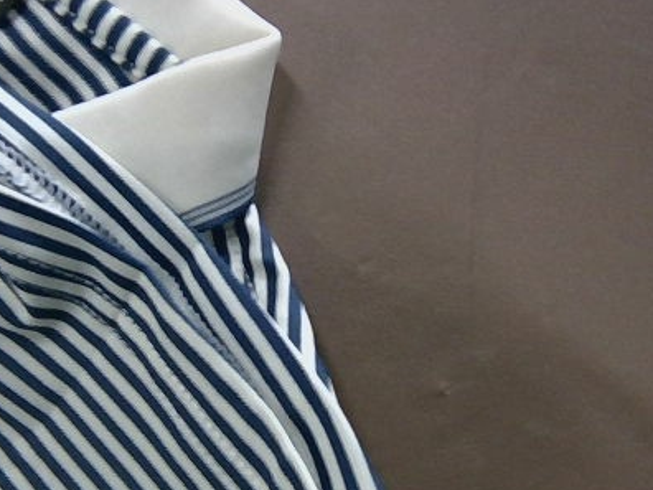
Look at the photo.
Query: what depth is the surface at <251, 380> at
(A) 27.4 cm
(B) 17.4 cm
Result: B
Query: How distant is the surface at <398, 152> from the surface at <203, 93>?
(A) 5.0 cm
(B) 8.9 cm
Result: A
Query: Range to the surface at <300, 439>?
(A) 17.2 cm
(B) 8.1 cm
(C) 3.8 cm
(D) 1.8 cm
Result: A
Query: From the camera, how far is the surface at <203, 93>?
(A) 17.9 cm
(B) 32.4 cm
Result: A
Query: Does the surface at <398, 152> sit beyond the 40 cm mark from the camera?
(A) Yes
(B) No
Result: B
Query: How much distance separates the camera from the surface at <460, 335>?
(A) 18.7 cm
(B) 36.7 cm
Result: A
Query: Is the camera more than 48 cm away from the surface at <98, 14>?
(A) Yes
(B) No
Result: B
